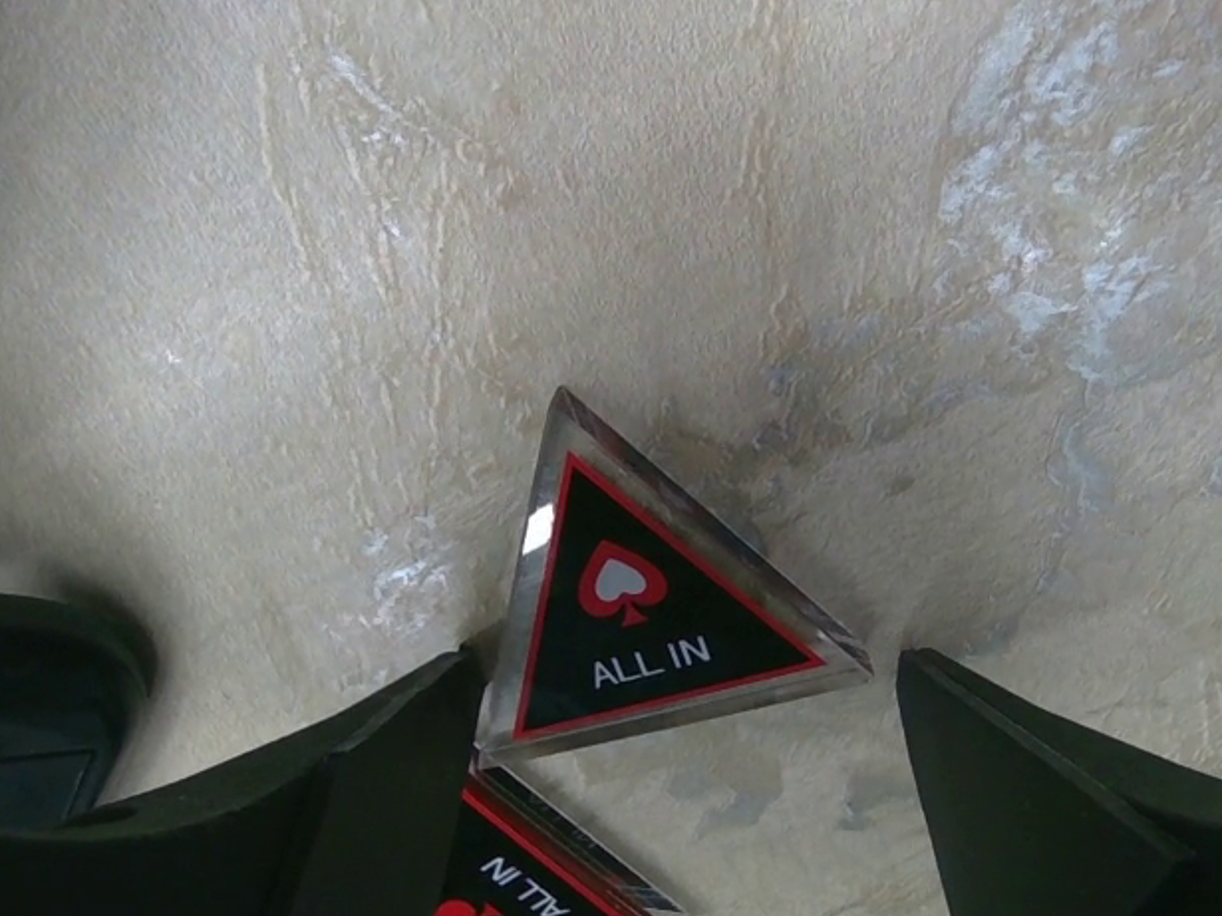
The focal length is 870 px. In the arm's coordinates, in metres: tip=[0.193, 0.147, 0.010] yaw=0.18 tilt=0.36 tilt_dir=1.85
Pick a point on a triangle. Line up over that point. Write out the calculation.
Triangle: pixel (660, 636)
Where the gripper would land: (689, 666)
Offset right in the picture ≈ -0.005 m
Offset up in the picture ≈ 0.006 m
Picture right, in the arm's axes = (cos(yaw), sin(yaw)) = (cos(0.18), sin(0.18)) = (0.984, 0.179)
Picture up, in the arm's axes = (-sin(yaw), cos(yaw)) = (-0.179, 0.984)
Move = offset right * picture right + offset up * picture up = -0.005 * (0.984, 0.179) + 0.006 * (-0.179, 0.984) = (-0.006, 0.005) m
New position = tip + move = (0.193, 0.147) + (-0.006, 0.005) = (0.187, 0.152) m
Length of the move = sqrt((-0.006)^2 + 0.005^2) = 0.008 m
Lined up before moving (within 0.02 m)? 0.008 < 0.02, so yes
